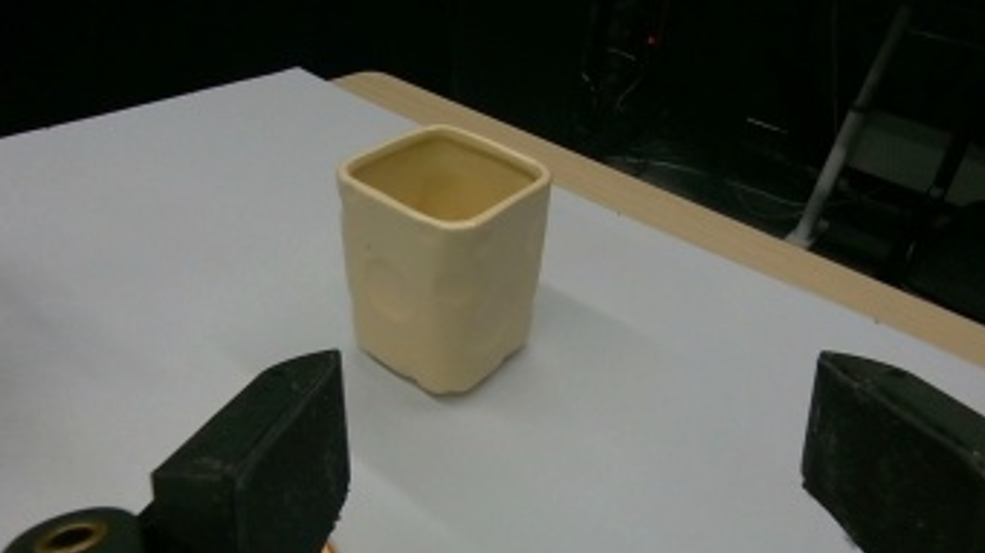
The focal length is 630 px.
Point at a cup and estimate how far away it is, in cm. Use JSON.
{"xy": [447, 195], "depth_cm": 34.7}
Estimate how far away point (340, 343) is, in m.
0.360
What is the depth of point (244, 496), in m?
0.063
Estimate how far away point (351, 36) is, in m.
1.554
